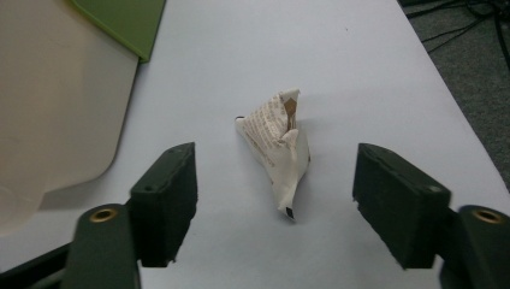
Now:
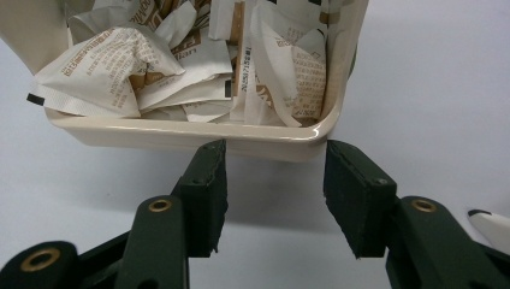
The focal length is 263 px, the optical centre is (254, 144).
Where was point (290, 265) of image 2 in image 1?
[90, 189]
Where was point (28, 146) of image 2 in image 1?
out of view
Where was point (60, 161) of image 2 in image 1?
out of view
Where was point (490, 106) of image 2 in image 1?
[280, 36]
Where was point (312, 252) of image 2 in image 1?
[109, 176]
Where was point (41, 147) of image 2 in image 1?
out of view
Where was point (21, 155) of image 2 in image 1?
out of view
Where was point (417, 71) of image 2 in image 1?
[232, 17]
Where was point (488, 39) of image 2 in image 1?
out of view
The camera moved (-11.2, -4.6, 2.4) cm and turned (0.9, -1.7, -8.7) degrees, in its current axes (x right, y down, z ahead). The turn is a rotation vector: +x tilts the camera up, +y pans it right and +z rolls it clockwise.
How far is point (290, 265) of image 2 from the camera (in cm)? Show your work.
In image 1: (90, 189)
Lens distortion: small
With the camera's turn undone = (90, 189) rotated by (-0.9, 1.7, 8.7) degrees = (95, 168)
Shift in x = 95 - 290 = -195 px
Pixels from centre = 95 - 254 = -159 px
Depth = (focal length * move right - pixels from centre * move ahead) / shift = (263 * (-11.2) - (-159) * 2.4) / (-195) = (-2945.6 - (-381.6)) / (-195) = -2564 / (-195) = 13.1 cm
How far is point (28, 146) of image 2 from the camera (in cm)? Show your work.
In image 1: out of view, so can't triangulate
Depth by eye: about 19.6 cm
